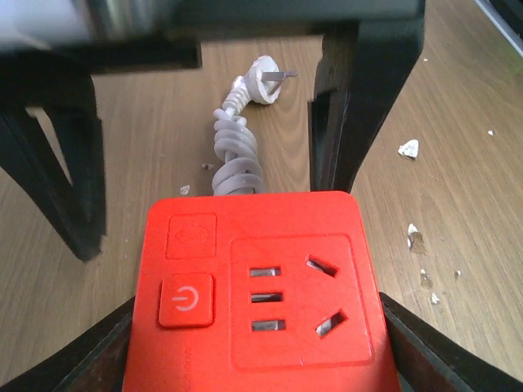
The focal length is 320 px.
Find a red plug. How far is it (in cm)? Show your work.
Pixel: (258, 298)
Edge pixels: (137, 291), (377, 291)
Size in pixels = 377 − 137 = 240 px
Actual size ≈ 5.7 cm
Depth = focal length × actual size ÷ size in pixels = 320 × 5.7 ÷ 240 = 7.6 cm
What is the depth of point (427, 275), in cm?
16.8
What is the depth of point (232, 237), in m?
0.082
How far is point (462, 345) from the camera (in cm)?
15.0
